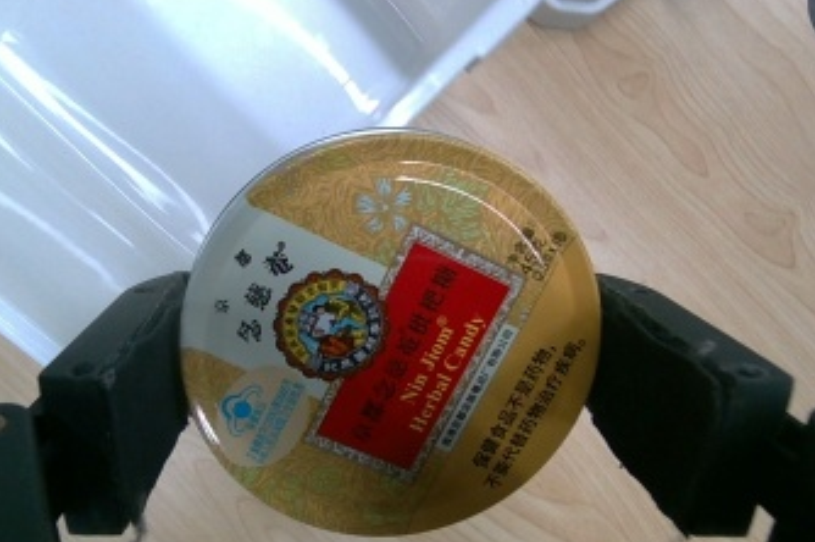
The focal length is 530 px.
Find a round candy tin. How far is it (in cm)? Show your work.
Location: (389, 335)
Endpoints: (184, 332), (599, 332)
Span in pixels = 599 - 184 = 415 px
Actual span: about 5.9 cm
Depth = focal length * actual span / span in pixels = 530 * 5.9 / 415 = 7.5 cm
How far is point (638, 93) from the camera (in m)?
0.25
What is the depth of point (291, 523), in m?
0.27
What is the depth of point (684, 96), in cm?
24.8
